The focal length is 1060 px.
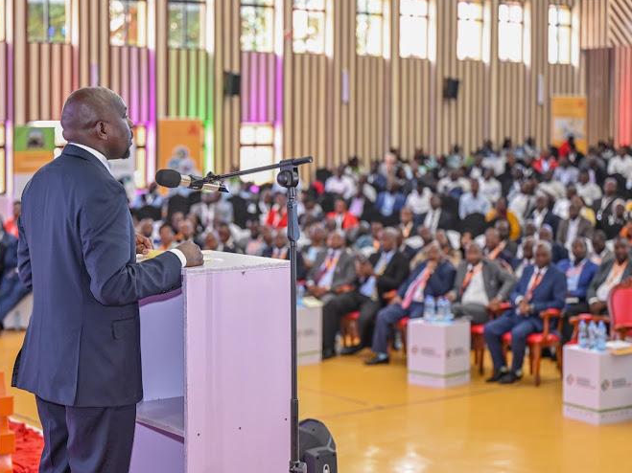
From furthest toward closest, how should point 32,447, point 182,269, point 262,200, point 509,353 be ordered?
1. point 262,200
2. point 509,353
3. point 32,447
4. point 182,269

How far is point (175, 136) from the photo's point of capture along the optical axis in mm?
17158

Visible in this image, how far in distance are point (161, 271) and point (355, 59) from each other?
59.9 feet

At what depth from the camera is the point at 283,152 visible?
796 inches

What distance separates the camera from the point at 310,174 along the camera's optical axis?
20220 millimetres

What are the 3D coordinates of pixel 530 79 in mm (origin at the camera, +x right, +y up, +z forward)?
(4658, 3400, 22977)

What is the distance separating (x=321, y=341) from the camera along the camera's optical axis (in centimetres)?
1000

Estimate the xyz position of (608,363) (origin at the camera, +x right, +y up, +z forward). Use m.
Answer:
(1.98, -0.86, 7.20)

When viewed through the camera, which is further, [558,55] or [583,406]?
[558,55]

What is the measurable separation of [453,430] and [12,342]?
213 inches

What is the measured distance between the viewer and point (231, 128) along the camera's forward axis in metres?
19.6

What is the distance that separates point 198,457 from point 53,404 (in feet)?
1.45

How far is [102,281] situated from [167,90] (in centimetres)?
1642

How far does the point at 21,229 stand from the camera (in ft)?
10.5

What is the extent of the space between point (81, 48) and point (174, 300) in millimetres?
15178

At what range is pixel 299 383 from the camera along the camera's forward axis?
8709 mm

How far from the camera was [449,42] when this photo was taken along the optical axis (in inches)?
861

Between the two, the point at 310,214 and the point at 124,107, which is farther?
the point at 310,214

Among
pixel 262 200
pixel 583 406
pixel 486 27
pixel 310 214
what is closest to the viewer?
pixel 583 406

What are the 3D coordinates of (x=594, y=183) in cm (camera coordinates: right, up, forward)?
(432, 83, 1647)

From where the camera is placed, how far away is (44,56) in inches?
691

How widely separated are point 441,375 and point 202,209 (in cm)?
767

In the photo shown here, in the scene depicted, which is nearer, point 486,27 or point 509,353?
point 509,353
